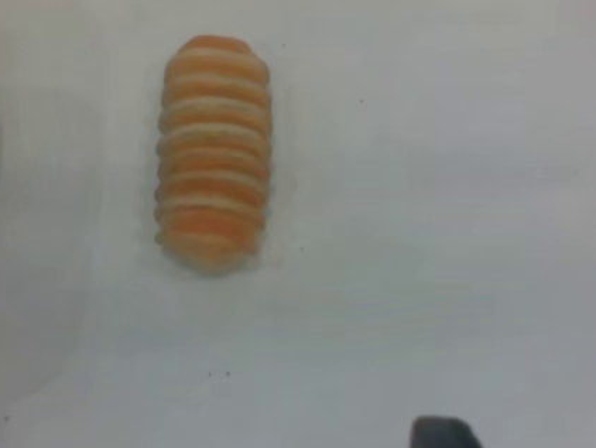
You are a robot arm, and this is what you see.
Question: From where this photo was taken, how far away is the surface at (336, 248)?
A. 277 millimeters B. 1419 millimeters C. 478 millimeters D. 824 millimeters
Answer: C

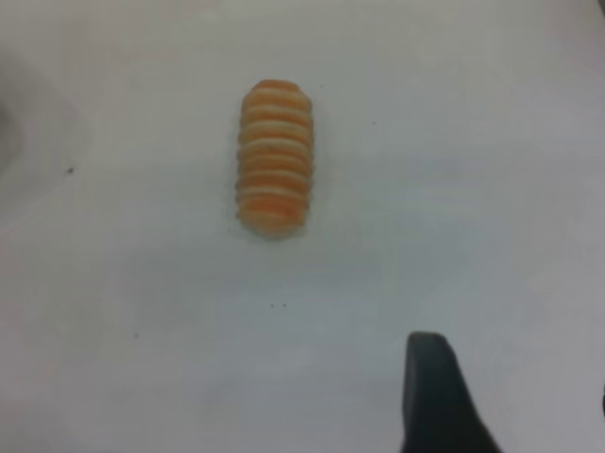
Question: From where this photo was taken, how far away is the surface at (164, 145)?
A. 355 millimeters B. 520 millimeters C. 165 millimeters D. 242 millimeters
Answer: B

